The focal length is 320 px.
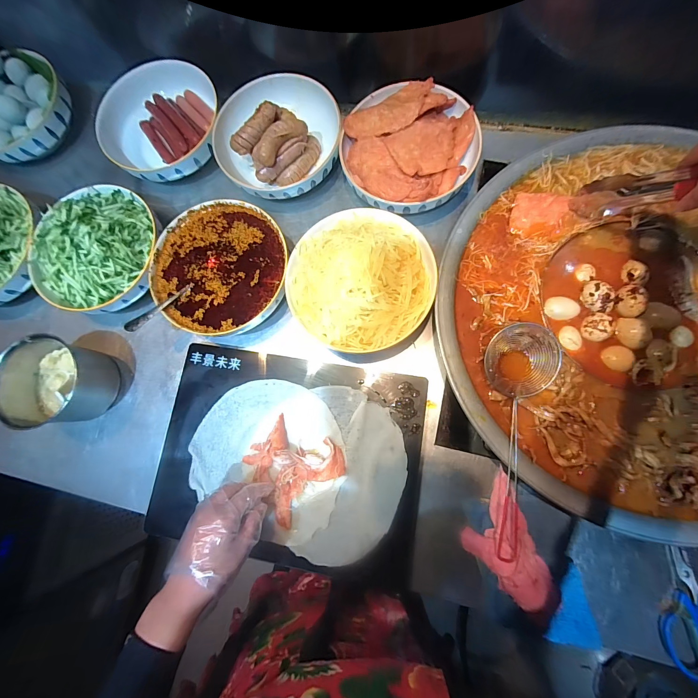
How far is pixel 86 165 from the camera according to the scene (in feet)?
2.326

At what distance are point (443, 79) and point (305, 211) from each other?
332 mm

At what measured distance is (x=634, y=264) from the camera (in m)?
0.455

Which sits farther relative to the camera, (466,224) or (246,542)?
(466,224)

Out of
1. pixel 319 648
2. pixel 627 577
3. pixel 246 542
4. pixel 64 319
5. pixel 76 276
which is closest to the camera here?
pixel 319 648

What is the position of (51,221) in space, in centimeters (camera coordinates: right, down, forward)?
(-46.0, -19.8, 49.6)

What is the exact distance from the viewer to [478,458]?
48.2cm

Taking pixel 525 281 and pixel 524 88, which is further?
pixel 524 88

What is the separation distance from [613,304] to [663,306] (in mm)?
64

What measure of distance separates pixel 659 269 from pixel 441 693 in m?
0.563

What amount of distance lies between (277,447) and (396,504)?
0.623 feet

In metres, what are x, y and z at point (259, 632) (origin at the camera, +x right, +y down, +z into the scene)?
(-0.116, 0.367, 0.413)

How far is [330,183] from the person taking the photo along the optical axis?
600 millimetres

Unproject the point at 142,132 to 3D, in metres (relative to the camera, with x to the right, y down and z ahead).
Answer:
(-0.410, -0.429, 0.634)

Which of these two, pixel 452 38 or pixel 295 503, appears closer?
pixel 295 503

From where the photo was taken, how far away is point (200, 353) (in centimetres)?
53.4

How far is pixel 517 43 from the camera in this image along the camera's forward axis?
1.901ft

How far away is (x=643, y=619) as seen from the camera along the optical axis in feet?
1.393

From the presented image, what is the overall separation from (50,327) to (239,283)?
1.292ft

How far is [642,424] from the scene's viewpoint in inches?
17.04

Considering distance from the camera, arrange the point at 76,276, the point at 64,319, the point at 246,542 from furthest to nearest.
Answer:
the point at 64,319, the point at 76,276, the point at 246,542

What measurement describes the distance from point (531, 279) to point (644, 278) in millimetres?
145

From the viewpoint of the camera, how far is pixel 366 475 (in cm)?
46.8
